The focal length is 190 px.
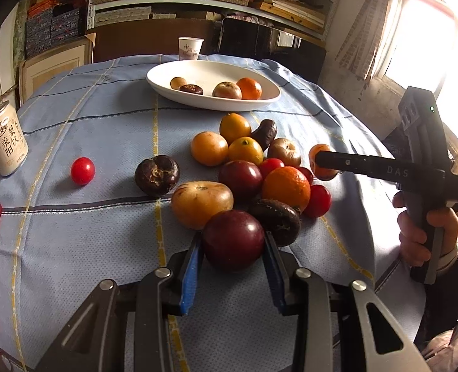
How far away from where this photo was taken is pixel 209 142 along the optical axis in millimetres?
186

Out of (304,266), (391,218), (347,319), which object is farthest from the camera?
(391,218)

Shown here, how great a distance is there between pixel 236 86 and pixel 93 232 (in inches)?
10.51

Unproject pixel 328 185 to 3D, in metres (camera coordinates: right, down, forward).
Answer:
(0.129, -0.001, 0.224)

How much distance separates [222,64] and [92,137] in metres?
0.353

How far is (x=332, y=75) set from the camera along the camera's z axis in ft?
4.358

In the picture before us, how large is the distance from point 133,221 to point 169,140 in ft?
0.374

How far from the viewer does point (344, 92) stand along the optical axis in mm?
1297

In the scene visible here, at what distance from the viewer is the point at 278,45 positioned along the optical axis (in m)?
1.134

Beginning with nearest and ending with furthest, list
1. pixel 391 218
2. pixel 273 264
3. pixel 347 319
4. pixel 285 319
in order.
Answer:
pixel 347 319 < pixel 273 264 < pixel 285 319 < pixel 391 218

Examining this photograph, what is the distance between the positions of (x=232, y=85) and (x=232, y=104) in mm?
42

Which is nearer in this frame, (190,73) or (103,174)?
(103,174)

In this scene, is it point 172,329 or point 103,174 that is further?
point 103,174

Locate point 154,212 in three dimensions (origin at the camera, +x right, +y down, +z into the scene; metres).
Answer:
(-0.063, 0.022, 0.152)

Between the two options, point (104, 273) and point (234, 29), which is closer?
point (104, 273)

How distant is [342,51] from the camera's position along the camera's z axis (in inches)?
43.79

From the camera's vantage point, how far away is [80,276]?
9.8 centimetres

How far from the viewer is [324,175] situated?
7.55 inches

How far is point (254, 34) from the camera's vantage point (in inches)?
40.40

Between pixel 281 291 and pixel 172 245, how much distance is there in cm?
9.4

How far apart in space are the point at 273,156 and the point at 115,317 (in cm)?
19.8

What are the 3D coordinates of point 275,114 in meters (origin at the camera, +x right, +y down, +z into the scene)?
(0.085, -0.133, 0.329)

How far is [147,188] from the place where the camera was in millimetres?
151
